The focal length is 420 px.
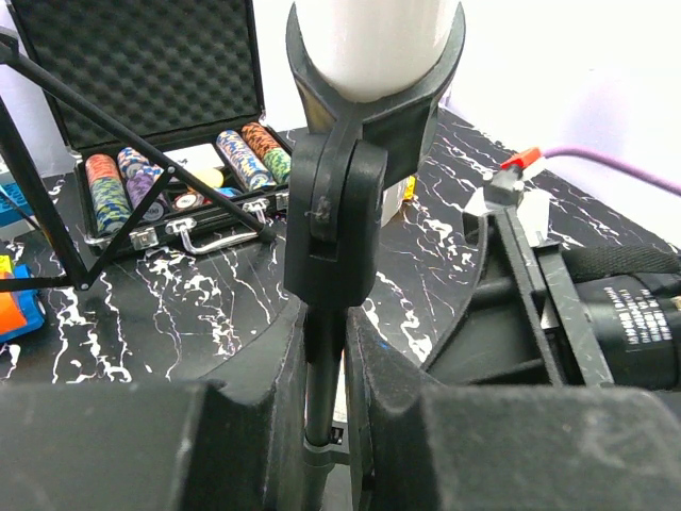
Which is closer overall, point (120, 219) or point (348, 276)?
point (348, 276)

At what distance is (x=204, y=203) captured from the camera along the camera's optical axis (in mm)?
513

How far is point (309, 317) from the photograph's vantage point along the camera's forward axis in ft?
0.385

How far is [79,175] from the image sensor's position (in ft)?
1.858

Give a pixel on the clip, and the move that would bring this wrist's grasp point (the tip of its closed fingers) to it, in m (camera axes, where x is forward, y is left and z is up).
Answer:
(335,213), offset (-0.060, -0.003, 0.028)

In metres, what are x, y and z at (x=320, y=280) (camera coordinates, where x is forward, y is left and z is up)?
(0.101, 0.003, -0.005)

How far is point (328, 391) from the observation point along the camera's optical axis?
0.134 meters

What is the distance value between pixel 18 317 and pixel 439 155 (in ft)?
2.031

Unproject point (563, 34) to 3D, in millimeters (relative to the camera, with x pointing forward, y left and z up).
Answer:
(622, -349, 339)

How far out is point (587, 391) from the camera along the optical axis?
3.3 cm

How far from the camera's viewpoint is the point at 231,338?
0.416m

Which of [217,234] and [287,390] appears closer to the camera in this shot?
[287,390]

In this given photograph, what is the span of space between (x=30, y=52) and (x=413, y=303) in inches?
22.16

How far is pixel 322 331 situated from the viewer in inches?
4.65

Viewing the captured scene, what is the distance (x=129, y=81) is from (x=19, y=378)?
1.377 ft

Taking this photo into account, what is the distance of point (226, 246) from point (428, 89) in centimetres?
44.8

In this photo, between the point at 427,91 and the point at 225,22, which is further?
the point at 225,22

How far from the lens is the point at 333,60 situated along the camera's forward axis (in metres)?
0.089
